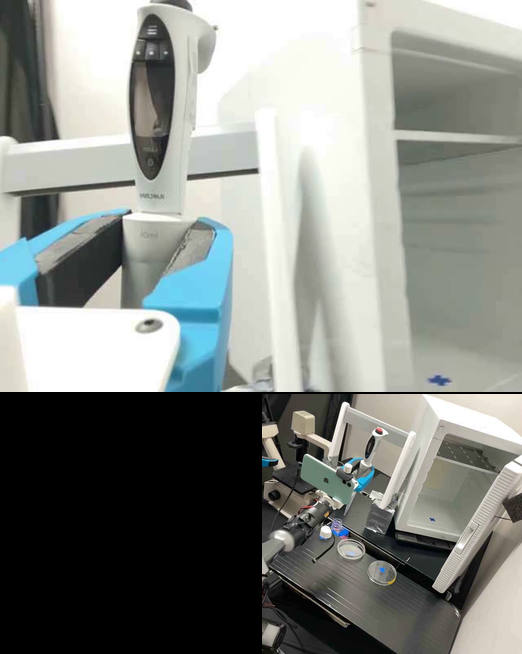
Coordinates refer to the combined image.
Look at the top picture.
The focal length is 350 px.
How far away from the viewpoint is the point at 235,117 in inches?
20.95

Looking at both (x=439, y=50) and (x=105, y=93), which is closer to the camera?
(x=439, y=50)

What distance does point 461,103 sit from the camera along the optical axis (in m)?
0.510

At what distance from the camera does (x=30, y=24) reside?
104.5 centimetres

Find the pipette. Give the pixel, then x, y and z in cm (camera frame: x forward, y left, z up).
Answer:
(181,123), at (11.9, 2.8, 2.4)

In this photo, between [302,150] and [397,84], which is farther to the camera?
[397,84]

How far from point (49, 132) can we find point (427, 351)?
41.94 inches

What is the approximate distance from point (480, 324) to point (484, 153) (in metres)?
0.242

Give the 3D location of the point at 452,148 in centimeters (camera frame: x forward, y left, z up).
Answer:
(43.2, -22.6, 5.7)

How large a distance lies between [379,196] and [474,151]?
0.257 meters

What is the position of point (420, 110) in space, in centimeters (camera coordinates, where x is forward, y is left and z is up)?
(56.4, -24.7, 13.4)

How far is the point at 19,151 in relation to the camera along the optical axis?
355 mm

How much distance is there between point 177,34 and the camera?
0.369ft

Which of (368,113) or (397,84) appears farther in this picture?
(397,84)

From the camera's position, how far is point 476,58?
380 millimetres

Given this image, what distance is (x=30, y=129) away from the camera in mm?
1020

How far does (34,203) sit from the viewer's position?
1.039 m

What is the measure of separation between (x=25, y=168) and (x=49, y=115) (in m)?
0.811
